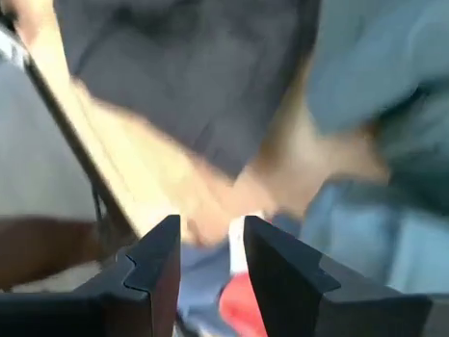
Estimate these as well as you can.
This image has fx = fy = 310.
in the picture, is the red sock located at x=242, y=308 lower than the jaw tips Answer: Yes
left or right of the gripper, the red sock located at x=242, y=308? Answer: Right
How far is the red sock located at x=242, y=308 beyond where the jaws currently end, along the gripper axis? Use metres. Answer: Approx. 0.106 m
